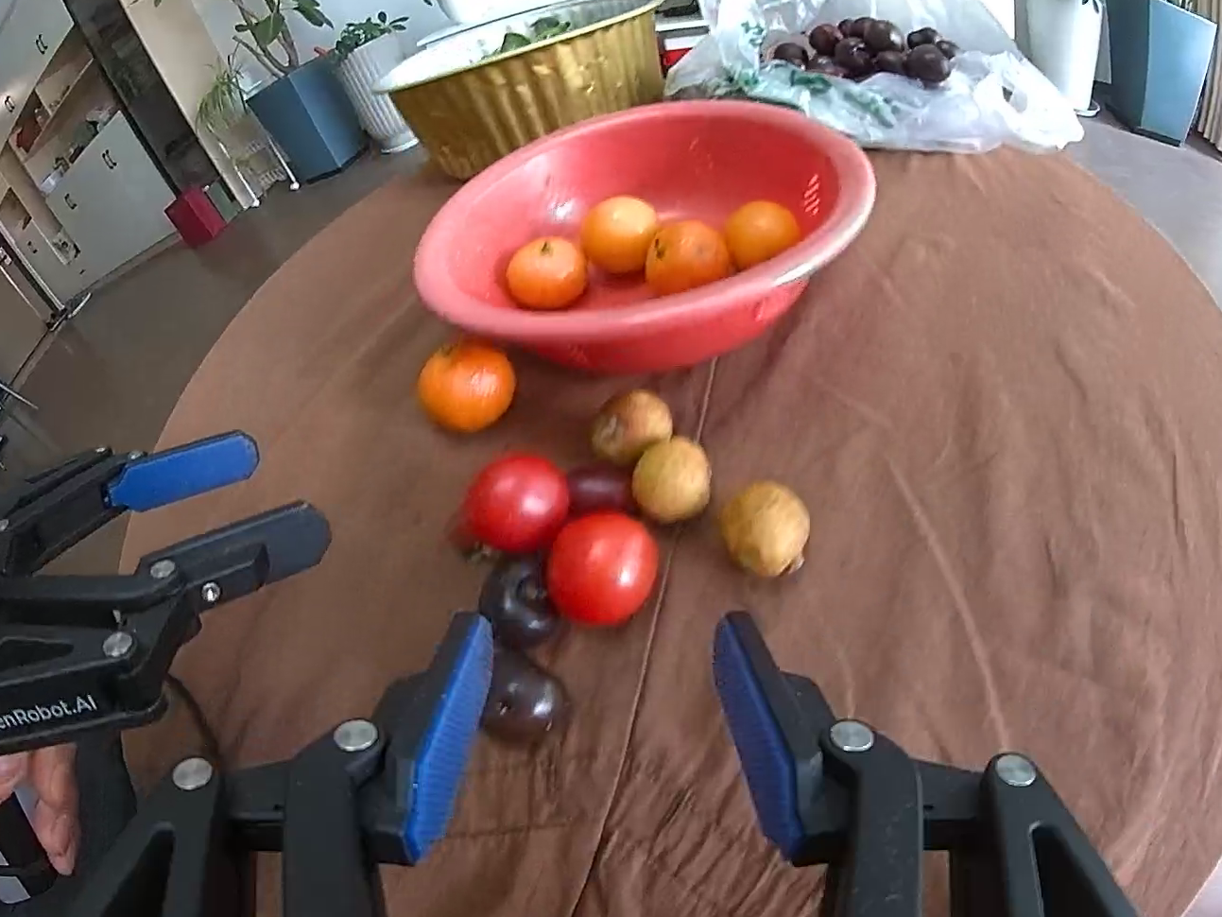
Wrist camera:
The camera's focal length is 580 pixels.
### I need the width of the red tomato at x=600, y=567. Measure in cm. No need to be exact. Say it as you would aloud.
Three centimetres.

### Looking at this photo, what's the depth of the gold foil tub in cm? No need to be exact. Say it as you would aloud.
Thirty-three centimetres.

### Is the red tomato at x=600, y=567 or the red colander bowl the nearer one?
The red tomato.

